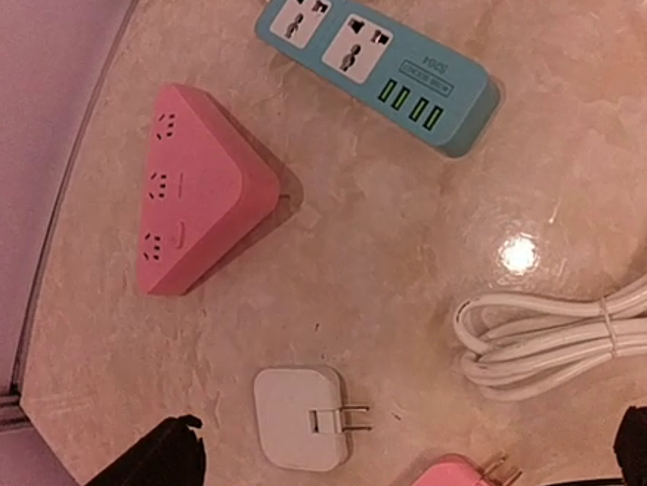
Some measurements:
Question: I need the approach-axis distance from the fingertips to the white adapter at (305, 424). Measure in meters.
Answer: Along the gripper's pointing direction, the white adapter at (305, 424) lies ahead of the fingertips by 0.133 m.

Question: In the left-right direction, how far is the white adapter at (305, 424) from the fingers in meters?
Answer: Measured left/right from the fingertips, the white adapter at (305, 424) sits 0.057 m to the left.

Question: What lateral offset separates the pink adapter at (210, 188) from the gripper's fingertips in meters?
Answer: Taken left-right from the claw, the pink adapter at (210, 188) is located 0.113 m to the left.

Question: What's the remaining forward stroke to the pink adapter at (210, 188) in meters?
Answer: The gripper's remaining advance to be level with the pink adapter at (210, 188) is 0.206 m.

